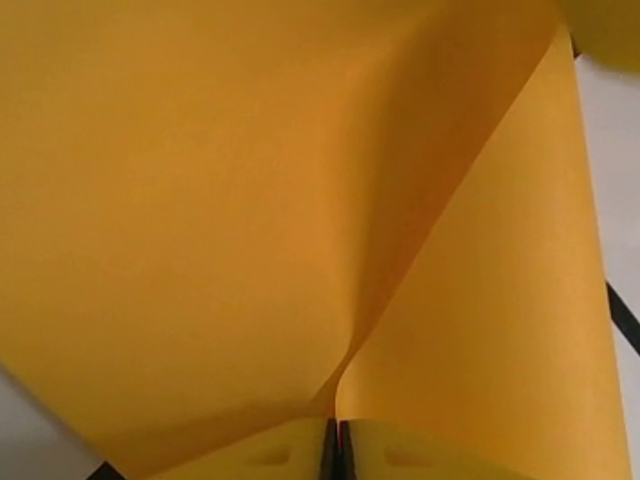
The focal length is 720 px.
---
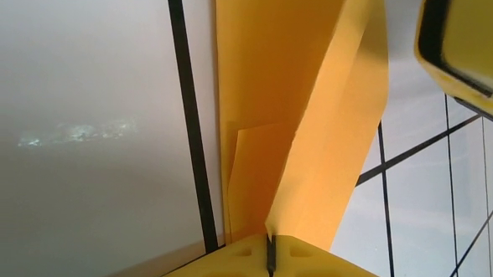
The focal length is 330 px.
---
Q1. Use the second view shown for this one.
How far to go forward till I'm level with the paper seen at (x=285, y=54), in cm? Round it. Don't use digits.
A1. three centimetres

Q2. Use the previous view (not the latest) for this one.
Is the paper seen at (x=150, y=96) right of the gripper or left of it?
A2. left

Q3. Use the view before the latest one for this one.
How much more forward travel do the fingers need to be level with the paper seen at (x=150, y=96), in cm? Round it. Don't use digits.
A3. two centimetres

